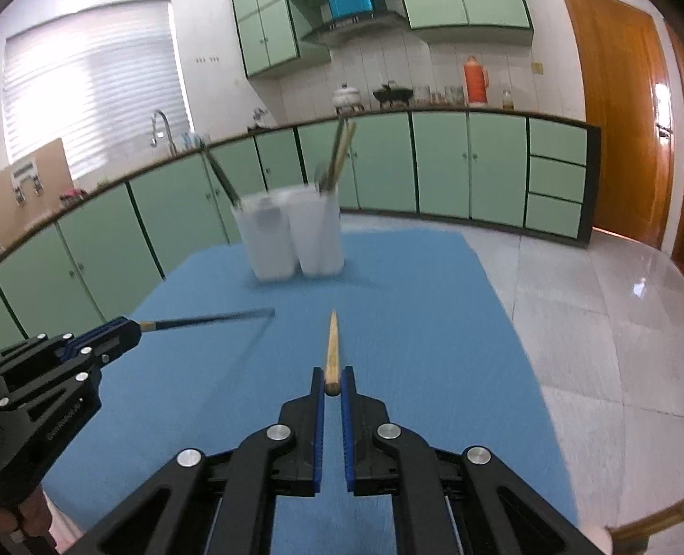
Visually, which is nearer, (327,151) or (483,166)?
(483,166)

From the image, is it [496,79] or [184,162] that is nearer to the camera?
[184,162]

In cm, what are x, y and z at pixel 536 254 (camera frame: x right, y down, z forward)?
(110.6, -15.1, 138.8)

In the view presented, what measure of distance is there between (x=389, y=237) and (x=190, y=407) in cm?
42.3

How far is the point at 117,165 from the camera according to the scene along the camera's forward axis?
4.682 feet

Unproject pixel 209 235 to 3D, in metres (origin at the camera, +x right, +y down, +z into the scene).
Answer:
(-0.804, -0.269, 1.638)

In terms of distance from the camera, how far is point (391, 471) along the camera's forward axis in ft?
0.20

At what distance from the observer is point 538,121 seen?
1181 mm

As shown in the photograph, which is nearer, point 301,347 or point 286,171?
point 301,347

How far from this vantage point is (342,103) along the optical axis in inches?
77.80

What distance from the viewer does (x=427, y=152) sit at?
5.524ft

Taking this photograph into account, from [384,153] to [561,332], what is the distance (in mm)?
1532

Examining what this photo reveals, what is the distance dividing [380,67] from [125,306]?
2530 millimetres

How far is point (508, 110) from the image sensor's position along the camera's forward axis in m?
1.26

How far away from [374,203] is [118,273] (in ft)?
5.74

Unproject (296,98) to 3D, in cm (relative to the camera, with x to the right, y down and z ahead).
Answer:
(-43.4, -182.2, 251.0)

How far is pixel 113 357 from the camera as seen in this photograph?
0.13 metres

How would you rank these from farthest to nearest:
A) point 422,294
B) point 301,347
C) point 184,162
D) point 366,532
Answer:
point 184,162, point 422,294, point 301,347, point 366,532

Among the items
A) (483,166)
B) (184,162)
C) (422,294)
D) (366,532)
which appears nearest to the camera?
(366,532)

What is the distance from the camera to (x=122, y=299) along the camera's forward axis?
48.18 inches

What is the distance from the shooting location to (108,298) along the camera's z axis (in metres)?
1.15

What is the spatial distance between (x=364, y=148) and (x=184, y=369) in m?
1.94

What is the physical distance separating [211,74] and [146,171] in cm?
133.2
